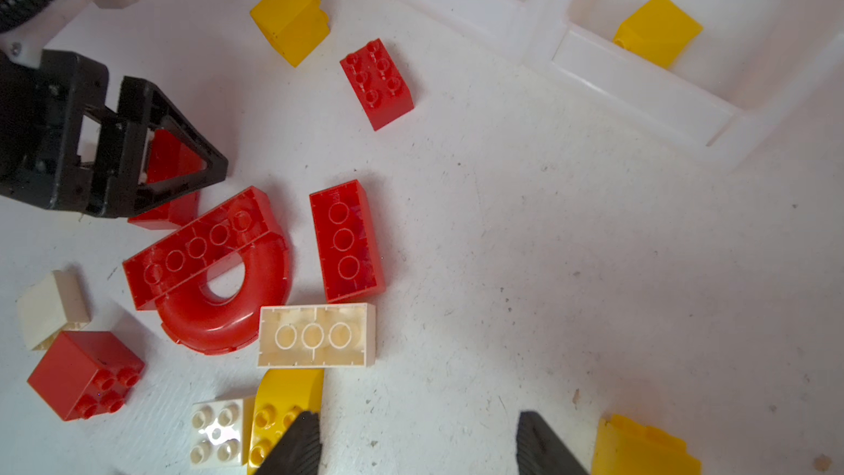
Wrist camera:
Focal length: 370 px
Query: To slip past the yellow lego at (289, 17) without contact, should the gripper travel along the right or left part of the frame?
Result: right
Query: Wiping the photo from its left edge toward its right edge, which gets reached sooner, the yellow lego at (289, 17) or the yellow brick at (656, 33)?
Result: the yellow lego
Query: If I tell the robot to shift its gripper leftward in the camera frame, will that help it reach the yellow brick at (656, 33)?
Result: no
